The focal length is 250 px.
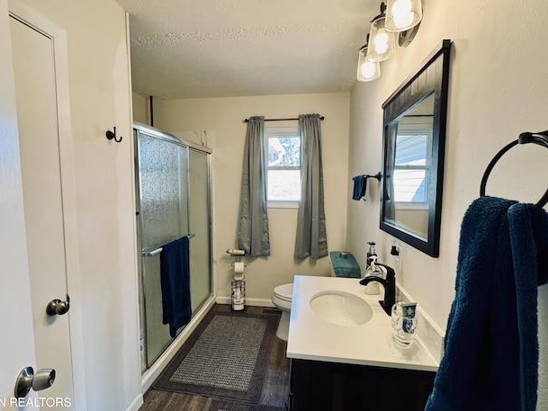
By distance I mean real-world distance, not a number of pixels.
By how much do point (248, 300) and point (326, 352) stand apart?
2214mm

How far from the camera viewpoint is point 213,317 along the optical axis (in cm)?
272

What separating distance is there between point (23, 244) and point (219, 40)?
1688 mm

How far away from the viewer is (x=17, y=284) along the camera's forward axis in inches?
23.9

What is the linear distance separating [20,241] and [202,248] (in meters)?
2.19

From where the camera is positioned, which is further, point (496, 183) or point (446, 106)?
point (446, 106)

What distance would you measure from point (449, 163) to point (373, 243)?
2.73 ft

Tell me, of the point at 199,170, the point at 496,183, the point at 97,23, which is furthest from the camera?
the point at 199,170

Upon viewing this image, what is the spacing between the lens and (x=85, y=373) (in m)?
1.21

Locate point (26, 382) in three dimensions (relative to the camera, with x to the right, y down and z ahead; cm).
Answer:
(-61, 43, 61)

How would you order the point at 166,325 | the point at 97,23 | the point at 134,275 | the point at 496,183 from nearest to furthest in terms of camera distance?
the point at 496,183
the point at 97,23
the point at 134,275
the point at 166,325

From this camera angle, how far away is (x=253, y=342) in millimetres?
2305

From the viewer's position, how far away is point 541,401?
21.5 inches

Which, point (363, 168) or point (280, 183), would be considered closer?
point (363, 168)

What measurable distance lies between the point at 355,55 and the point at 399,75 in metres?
0.75

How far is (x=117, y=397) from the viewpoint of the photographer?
56.0 inches

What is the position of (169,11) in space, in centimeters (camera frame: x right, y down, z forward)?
(-60, -112, 145)

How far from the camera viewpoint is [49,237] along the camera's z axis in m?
1.03

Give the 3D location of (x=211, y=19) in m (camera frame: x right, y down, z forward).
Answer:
(-0.38, -1.12, 1.52)

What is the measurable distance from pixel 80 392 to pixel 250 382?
3.51 feet

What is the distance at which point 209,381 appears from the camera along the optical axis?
1.84m

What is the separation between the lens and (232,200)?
2940mm

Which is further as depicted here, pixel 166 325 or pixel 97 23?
pixel 166 325
